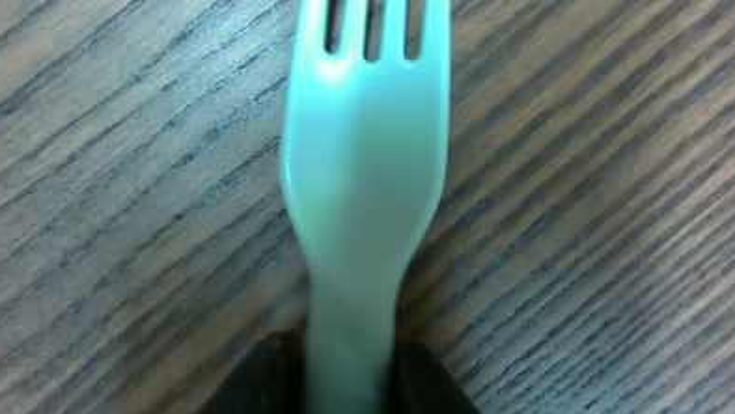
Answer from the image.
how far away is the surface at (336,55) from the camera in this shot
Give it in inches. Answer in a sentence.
From where the picture was taken, the surface at (336,55) is about 3.7 inches away.
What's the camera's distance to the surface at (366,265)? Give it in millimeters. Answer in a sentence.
The surface at (366,265) has a depth from the camera of 94 millimeters.
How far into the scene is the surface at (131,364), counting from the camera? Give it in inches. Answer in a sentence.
The surface at (131,364) is at a depth of 3.9 inches.
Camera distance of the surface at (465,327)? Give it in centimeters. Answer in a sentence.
Along the camera's viewing axis, the surface at (465,327) is 10.2 centimeters out.
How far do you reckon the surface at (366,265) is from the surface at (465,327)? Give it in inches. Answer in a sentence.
From the surface at (366,265) to the surface at (465,327) it is 0.8 inches.
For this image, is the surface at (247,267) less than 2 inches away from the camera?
No
